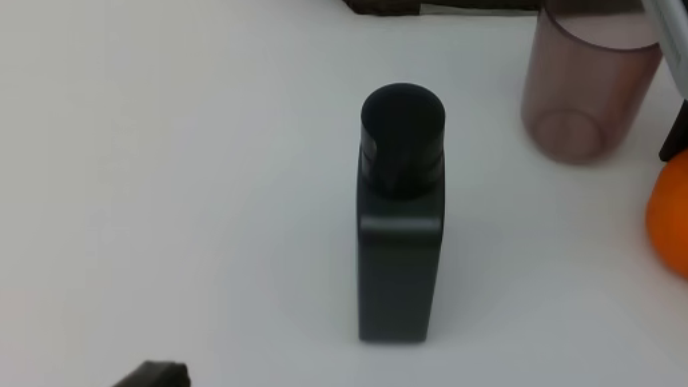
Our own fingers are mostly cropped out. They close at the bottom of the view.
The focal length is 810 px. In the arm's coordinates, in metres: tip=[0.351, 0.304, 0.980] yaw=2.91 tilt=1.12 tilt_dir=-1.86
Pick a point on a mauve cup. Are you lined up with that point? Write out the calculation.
Mauve cup: at (588, 76)
Going straight down, the gripper lands: below the image
Offset right in the image ≈ 0.092 m
Offset up in the image ≈ 0.243 m
Image right, in the arm's axes = (cos(yaw), sin(yaw)) = (cos(2.91), sin(2.91)) = (-0.973, 0.230)
Image up, in the arm's axes = (-sin(yaw), cos(yaw)) = (-0.230, -0.973)
Move = offset right × image right + offset up × image up = 0.092 × (-0.973, 0.230) + 0.243 × (-0.230, -0.973) = (-0.145, -0.215) m
Target = tip + move = (0.351, 0.304) + (-0.145, -0.215) = (0.206, 0.089) m
Distance to move = √((-0.145)² + (-0.215)²) = 0.259 m
Lined up (within 0.02 m)? 0.259 ≥ 0.02, so no
